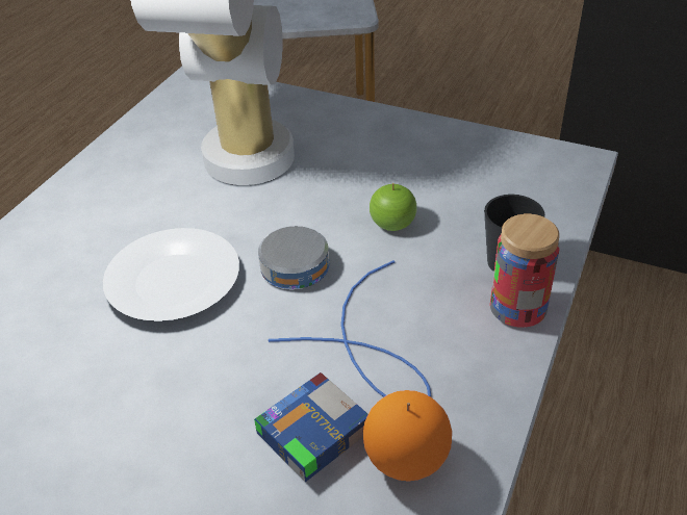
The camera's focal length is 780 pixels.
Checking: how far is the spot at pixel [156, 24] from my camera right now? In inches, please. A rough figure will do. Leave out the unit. 34
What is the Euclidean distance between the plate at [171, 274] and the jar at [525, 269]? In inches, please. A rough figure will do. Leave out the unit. 17
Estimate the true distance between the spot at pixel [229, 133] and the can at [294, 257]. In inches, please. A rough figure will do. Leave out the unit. 9
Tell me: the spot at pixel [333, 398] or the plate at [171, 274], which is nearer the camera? spot at pixel [333, 398]
